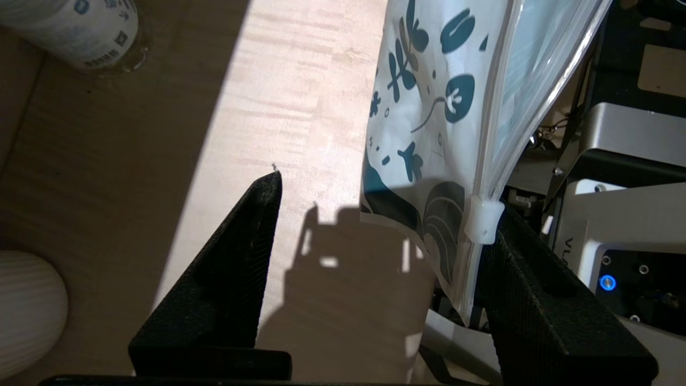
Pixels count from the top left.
Give me the range from the camera to the spot at pixel [407, 304]. In cm, please.
Answer:
27 cm
Give me the range from the camera to the spot at pixel [63, 151]. In cm, please.
Answer:
28 cm
Give me the range from the camera to the spot at pixel [109, 86]. In cm, please.
Answer:
28 cm
Give me the range from the camera to the spot at pixel [585, 160]. In cm, please.
Answer:
37 cm
Give me the range from the camera to the spot at pixel [617, 229]. In cm, please.
Answer:
29 cm
